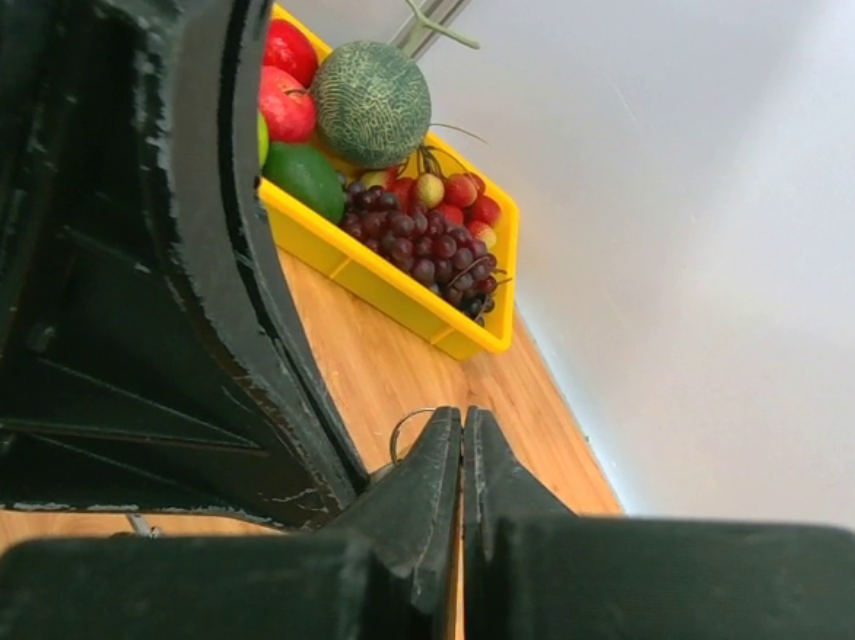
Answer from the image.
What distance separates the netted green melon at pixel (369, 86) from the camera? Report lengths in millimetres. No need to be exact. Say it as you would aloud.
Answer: five hundred seventy-five millimetres
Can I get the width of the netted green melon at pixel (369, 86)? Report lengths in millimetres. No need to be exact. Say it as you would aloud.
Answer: one hundred ten millimetres
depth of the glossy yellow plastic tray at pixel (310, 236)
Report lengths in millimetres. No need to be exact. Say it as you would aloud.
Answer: five hundred forty-nine millimetres
